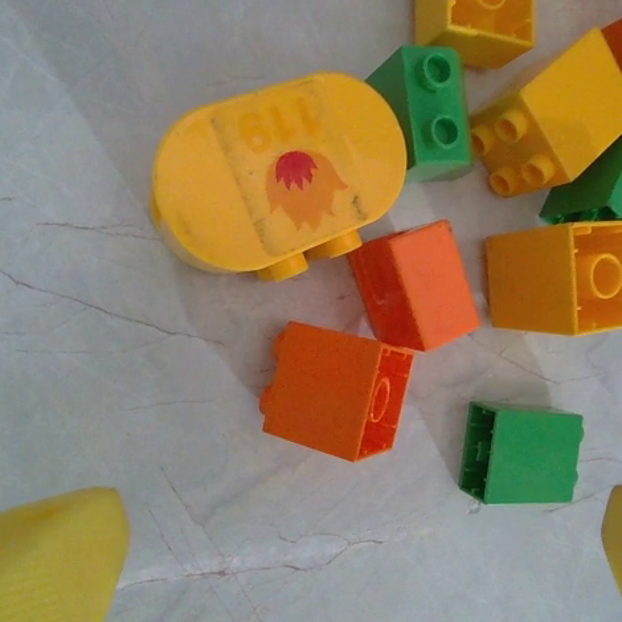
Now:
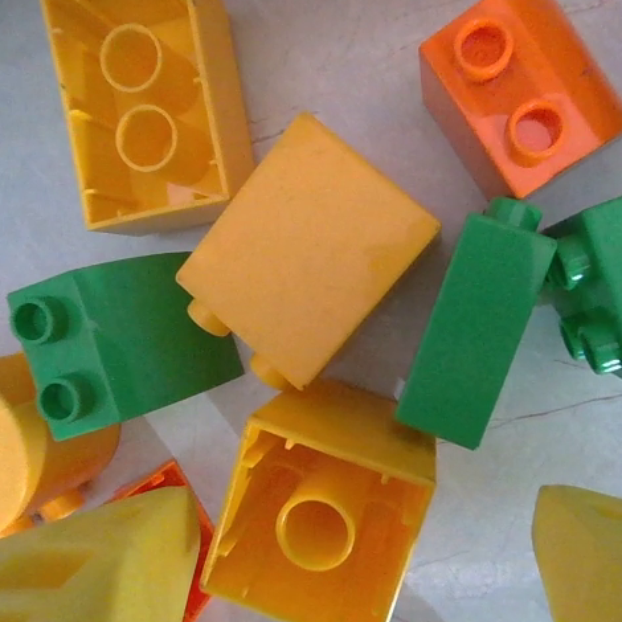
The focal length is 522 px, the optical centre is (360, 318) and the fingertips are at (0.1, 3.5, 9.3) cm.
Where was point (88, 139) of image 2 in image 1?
out of view
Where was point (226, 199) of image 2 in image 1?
[531, 46]
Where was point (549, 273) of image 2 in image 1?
out of view
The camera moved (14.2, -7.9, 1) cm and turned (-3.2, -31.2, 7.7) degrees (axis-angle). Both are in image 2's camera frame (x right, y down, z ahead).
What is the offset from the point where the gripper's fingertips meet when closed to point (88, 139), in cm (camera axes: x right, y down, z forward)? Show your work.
Match in image 1: out of view, so can't triangulate
Depth by eye ≈ 10.6 cm
Right of the camera = (x − centre x) × depth ÷ focal length = (88 − 360) × 10.6 ÷ 522 = -5.5 cm
Down from the camera = (y − centre y) × depth ÷ focal length = (139 − 318) × 10.6 ÷ 522 = -3.6 cm
Offset = (right, down, depth) − fingertips = (-5.5, -3.6, 10.6) − (0.1, 3.5, 9.3) = (-5.6, -7.1, 1.3) cm
Would closing now pinch that exact spot? no
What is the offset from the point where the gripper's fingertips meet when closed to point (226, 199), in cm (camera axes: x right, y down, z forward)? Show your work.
Match in image 1: (531, 46)
Lens distortion: small
With the camera's turn undone = (531, 46) rotated by (3.2, 31.2, -7.7) degrees = (914, -178)
Shift in x = 914 − 226 = 688 px
Pixels from centre = 914 − 360 = 554 px
Depth = (focal length × move right − pixels from centre × move ahead) ÷ shift = (522 × 14.2 − 554 × 1) ÷ 688 = (7412.4 − 554) ÷ 688 = 6858.4 ÷ 688 = 10.0 cm
Right of the camera = (x − centre x) × depth ÷ focal length = (226 − 360) × 10.0 ÷ 522 = -2.6 cm
Down from the camera = (y − centre y) × depth ÷ focal length = (199 − 318) × 10.0 ÷ 522 = -2.3 cm
Offset = (right, down, depth) − fingertips = (-2.6, -2.3, 10.0) − (0.1, 3.5, 9.3) = (-2.7, -5.8, 0.7) cm
Would closing now pinch that exact spot? no
